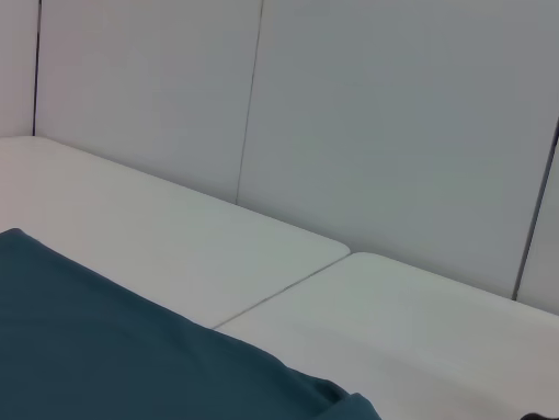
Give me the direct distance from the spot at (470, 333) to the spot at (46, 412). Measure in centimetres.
40.1
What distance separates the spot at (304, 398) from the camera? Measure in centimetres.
47.9
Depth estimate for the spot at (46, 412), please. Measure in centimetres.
43.3
